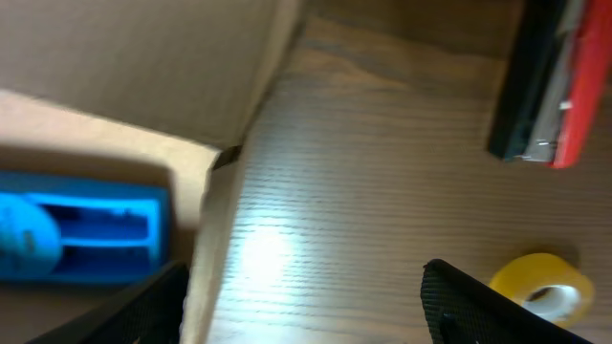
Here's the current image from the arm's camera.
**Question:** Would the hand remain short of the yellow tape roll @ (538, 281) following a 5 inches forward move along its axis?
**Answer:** no

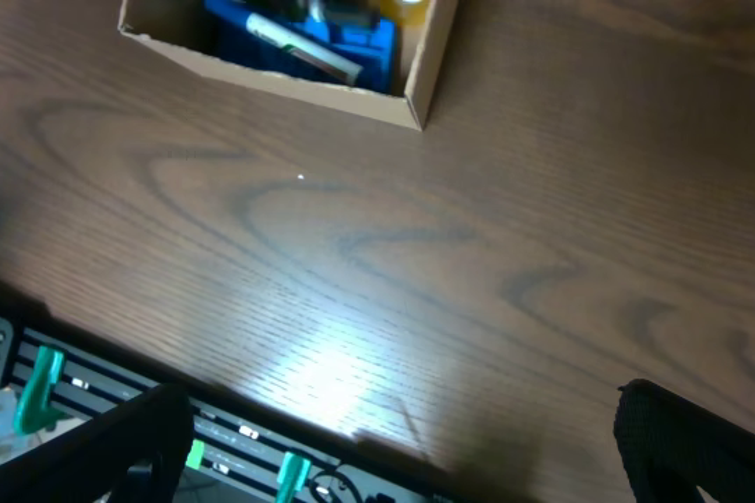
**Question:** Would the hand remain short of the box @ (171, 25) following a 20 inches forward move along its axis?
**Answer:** no

